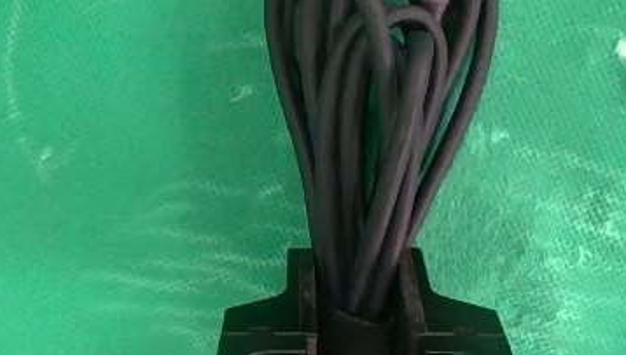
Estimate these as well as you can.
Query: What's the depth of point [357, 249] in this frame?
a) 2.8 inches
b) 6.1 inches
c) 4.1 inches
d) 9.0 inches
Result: b)
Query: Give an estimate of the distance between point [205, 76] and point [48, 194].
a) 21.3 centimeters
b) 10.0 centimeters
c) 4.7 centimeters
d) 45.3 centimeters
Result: c)
